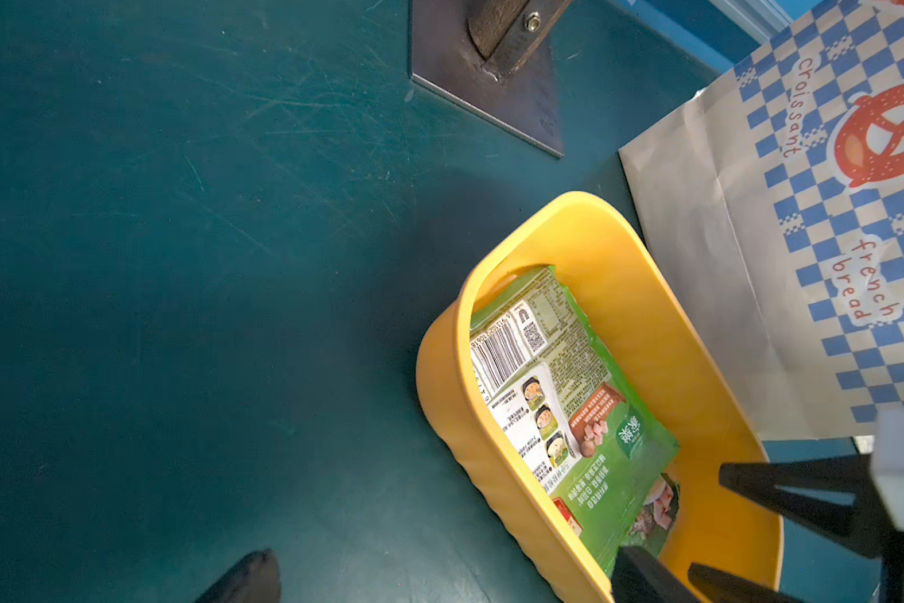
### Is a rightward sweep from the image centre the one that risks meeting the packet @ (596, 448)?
Yes.

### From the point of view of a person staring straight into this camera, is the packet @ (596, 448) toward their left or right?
Left.

